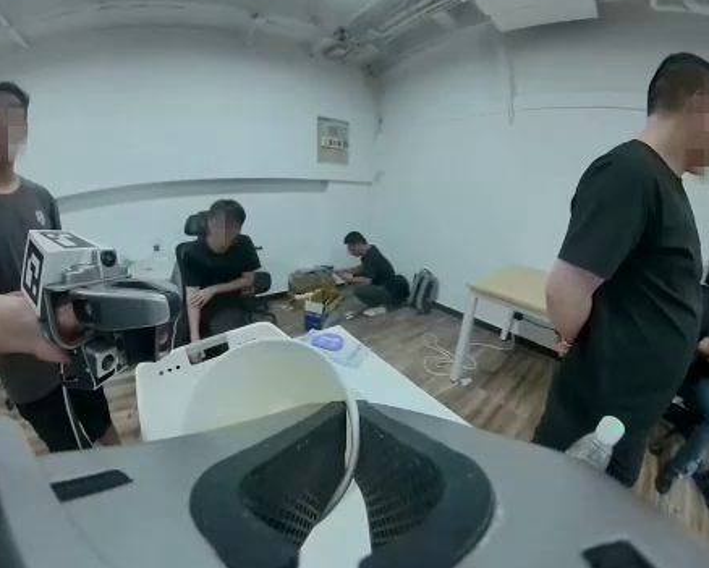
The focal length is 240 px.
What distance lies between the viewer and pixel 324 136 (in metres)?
2.668

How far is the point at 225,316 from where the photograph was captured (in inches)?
56.07

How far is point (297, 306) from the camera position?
2800 mm

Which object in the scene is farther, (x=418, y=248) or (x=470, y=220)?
(x=418, y=248)

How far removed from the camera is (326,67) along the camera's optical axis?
2.375 m

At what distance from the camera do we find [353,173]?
3049 mm

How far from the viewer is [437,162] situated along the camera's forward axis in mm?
2479

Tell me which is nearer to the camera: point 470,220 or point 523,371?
point 523,371

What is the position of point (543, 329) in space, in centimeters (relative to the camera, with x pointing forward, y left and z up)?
(192.5, -172.2, -41.2)

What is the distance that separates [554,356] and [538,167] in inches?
66.33

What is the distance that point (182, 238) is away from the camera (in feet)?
7.093

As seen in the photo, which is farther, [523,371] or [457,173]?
[457,173]

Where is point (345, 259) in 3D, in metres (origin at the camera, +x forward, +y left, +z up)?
(3.396, 0.123, 0.338)

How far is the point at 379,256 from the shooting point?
2.542 meters

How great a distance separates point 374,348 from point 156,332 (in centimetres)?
200.0

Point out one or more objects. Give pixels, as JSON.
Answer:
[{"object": "white cup", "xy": [254, 394]}]

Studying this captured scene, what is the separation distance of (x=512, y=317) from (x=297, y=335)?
2.063 metres

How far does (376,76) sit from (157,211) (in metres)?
3.148
